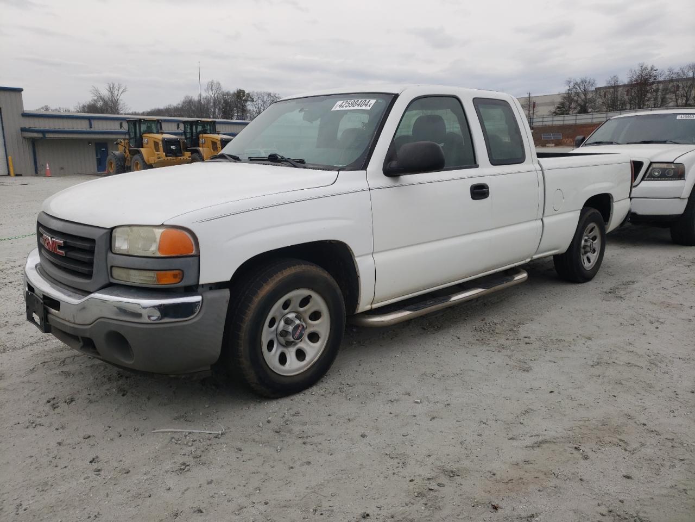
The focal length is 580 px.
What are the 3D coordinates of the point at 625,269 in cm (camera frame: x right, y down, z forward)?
(329, 11, 686)

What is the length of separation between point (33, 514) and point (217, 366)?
4.06ft

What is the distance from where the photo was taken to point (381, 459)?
292 centimetres

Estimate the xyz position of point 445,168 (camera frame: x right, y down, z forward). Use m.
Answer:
(0.74, -0.70, 4.35)

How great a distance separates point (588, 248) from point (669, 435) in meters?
3.37

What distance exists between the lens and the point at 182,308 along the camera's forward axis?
117 inches

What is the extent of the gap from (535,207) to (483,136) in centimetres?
87

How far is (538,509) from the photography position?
8.25 feet

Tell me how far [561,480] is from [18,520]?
243 cm

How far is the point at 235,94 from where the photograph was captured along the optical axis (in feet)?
242

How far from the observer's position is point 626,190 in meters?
6.54

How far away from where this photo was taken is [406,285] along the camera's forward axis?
4102mm

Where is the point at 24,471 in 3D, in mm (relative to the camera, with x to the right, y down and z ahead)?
(-1588, 1033, 2840)

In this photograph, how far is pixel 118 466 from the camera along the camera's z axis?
289 cm

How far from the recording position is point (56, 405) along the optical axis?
3492mm

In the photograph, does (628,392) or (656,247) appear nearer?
(628,392)

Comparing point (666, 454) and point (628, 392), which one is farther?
point (628, 392)

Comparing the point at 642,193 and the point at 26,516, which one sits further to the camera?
the point at 642,193

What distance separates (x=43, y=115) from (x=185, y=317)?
39.6 m

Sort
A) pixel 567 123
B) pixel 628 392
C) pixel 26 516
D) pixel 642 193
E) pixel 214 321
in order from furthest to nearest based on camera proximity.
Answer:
1. pixel 567 123
2. pixel 642 193
3. pixel 628 392
4. pixel 214 321
5. pixel 26 516

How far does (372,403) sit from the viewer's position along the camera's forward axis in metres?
3.55

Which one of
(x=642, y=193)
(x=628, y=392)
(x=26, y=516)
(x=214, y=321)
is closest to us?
(x=26, y=516)

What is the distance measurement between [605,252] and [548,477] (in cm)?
585
